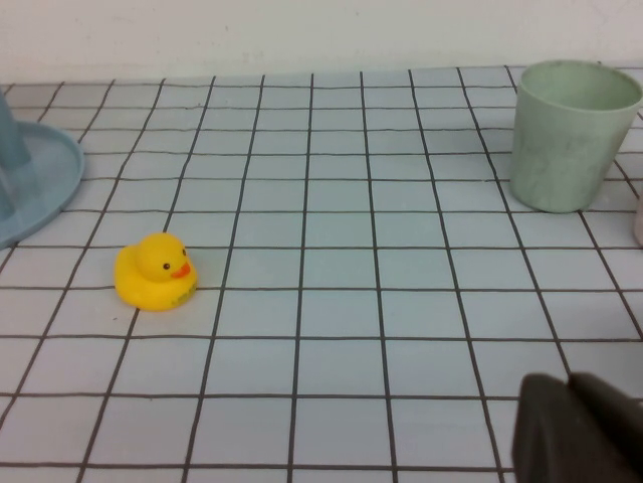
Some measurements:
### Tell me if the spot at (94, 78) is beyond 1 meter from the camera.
no

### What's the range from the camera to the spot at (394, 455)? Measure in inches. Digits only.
10.7

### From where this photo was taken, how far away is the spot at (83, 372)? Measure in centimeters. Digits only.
30.5

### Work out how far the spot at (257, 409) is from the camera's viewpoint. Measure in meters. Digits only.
0.290

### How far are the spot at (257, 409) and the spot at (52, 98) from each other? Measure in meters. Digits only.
0.363

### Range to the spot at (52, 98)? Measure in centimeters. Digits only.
51.8

